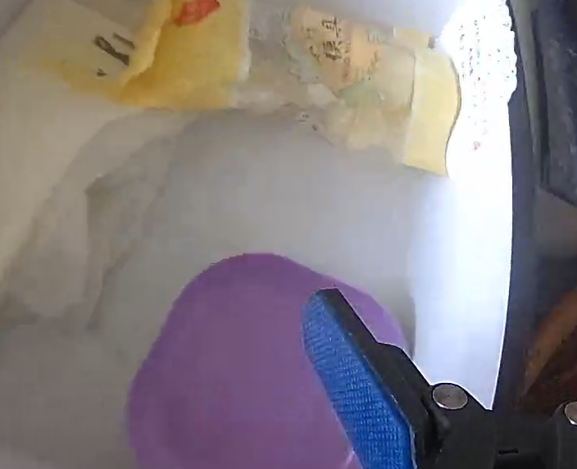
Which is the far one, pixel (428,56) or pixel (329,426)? Pixel (428,56).
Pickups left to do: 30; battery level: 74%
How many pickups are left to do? There are 30 pickups left to do.
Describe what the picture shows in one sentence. A blue-padded gripper finger reaches over a smooth purple object on a pale surface, with a crumpled yellow and clear wrapper lying nearby.
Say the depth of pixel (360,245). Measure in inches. Around 8.8 inches.
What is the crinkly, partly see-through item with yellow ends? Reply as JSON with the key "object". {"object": "plastic food wrapper"}
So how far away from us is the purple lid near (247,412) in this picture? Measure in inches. Around 7.5 inches.
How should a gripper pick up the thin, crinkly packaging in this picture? Pinch it gently by one end and lift slowly so it doesn't tear.
